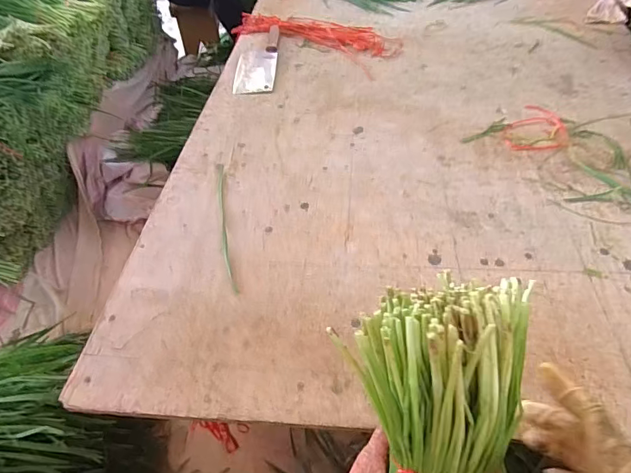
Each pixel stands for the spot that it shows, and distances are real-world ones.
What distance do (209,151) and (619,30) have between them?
0.921m

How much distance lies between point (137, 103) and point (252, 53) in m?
0.641

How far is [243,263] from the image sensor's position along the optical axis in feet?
1.918

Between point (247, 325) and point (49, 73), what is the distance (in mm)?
990

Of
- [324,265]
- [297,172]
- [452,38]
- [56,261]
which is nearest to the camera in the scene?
[324,265]

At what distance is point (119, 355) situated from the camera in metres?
0.501

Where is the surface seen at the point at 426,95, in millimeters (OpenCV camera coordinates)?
(219, -279, 846)

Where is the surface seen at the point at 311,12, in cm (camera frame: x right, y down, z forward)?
(-0.9, -60.2, 115.0)

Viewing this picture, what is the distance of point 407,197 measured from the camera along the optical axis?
0.656 meters

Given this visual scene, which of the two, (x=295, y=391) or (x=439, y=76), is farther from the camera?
(x=439, y=76)

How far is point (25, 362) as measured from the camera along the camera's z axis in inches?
28.56

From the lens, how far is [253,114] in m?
0.839

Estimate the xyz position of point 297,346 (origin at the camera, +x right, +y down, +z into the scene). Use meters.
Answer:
(-0.021, 0.127, 0.495)

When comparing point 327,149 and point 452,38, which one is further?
point 452,38

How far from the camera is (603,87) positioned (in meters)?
0.811

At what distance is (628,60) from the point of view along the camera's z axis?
855 millimetres

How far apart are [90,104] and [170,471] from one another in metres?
1.007

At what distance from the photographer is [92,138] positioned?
126.1cm

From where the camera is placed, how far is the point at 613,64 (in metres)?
0.854

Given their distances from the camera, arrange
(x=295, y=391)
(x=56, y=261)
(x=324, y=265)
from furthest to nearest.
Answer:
(x=56, y=261), (x=324, y=265), (x=295, y=391)

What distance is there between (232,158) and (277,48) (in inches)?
16.17

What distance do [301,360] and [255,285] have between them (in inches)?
4.90
